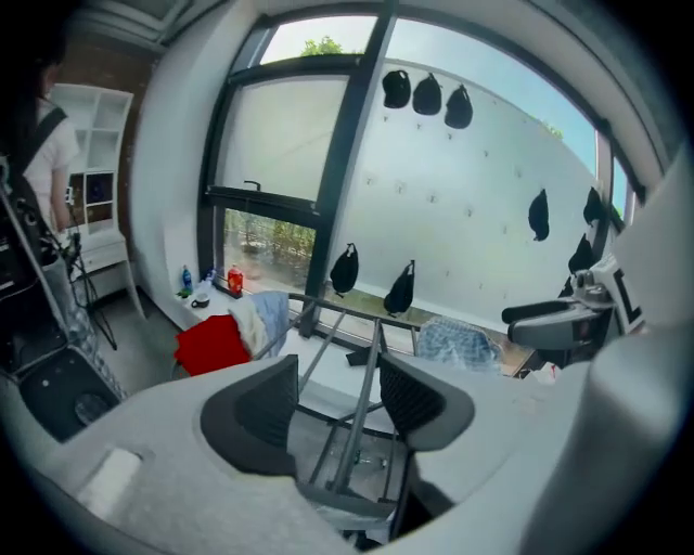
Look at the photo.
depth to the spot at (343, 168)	612 mm.
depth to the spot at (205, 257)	1018 mm.
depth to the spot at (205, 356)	264 mm.
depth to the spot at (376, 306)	888 mm.
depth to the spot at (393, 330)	985 mm.
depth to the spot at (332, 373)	760 mm.
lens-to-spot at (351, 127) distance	542 mm.
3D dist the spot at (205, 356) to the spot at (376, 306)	787 mm.
